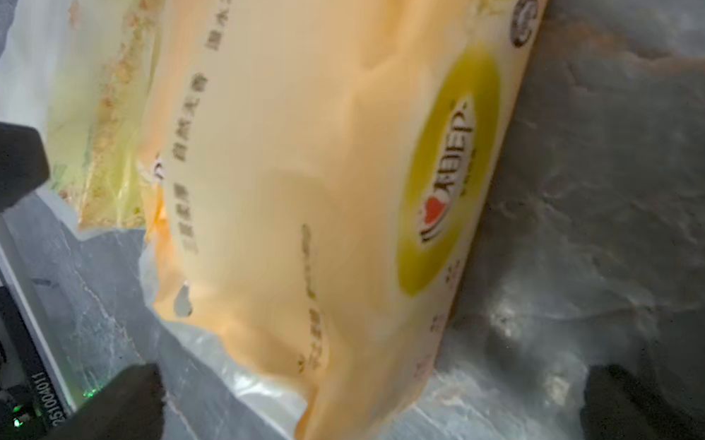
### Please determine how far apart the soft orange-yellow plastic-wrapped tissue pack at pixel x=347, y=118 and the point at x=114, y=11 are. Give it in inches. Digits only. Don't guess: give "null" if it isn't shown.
4.5

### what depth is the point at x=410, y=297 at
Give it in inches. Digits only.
3.8

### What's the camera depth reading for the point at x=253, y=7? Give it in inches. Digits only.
3.3

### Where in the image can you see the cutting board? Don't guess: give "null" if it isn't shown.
null

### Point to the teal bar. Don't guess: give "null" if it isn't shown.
null

